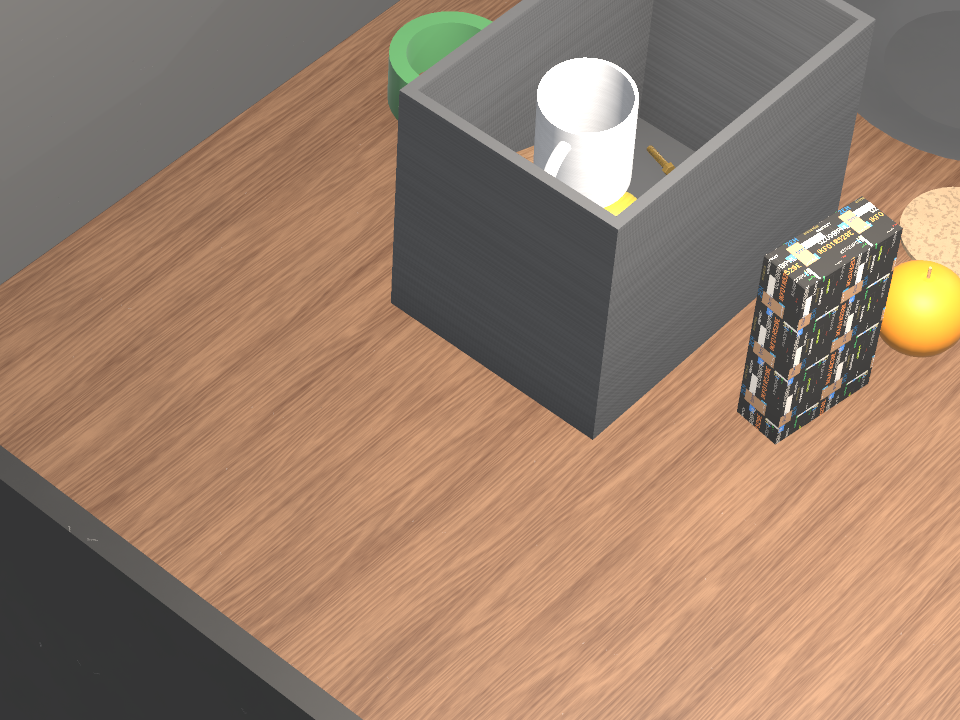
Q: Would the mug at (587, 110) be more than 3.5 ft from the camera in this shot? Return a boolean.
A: true
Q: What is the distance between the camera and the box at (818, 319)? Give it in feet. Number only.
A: 6.8
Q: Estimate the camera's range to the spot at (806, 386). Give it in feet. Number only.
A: 7.0
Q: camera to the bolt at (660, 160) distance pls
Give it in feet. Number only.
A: 7.7
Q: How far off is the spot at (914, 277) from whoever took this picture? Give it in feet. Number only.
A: 7.2
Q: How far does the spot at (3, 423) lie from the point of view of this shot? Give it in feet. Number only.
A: 7.0
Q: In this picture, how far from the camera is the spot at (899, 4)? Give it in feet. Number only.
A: 8.2
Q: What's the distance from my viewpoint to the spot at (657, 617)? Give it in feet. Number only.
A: 6.7
